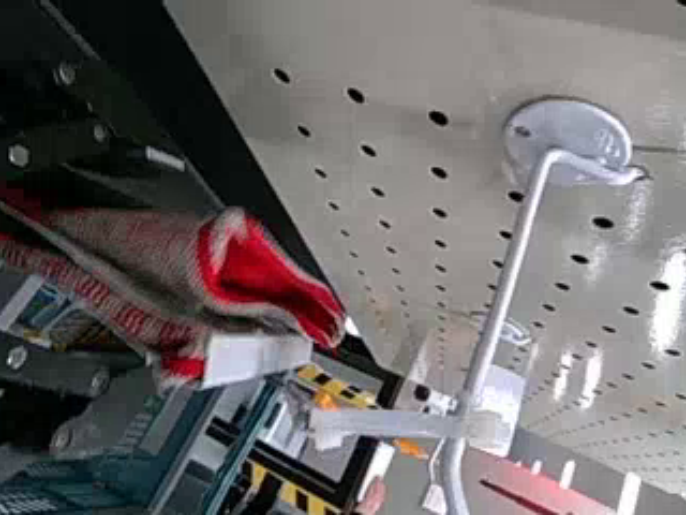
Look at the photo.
Which object has the greater depth, the spot at (314, 76) or the spot at (633, 48)? the spot at (314, 76)
Report the depth value at the spot at (644, 318). 19 cm
The spot at (408, 48) vs the spot at (371, 327): is the first one nearer the camera? yes
depth of the spot at (678, 258) 14 cm
How far does the spot at (676, 299) lie from the point of view of this shot? 17 cm
